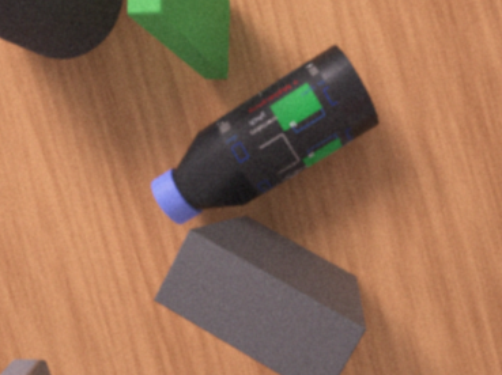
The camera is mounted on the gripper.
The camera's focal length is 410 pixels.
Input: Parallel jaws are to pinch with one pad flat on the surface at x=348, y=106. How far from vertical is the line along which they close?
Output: 28 deg.
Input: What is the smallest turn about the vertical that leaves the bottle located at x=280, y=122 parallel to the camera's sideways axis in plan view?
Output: 31 deg.
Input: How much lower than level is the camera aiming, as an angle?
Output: 78 deg.
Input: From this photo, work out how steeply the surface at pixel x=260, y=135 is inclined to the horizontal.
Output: 1 deg.
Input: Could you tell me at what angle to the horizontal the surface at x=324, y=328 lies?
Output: 0 deg.
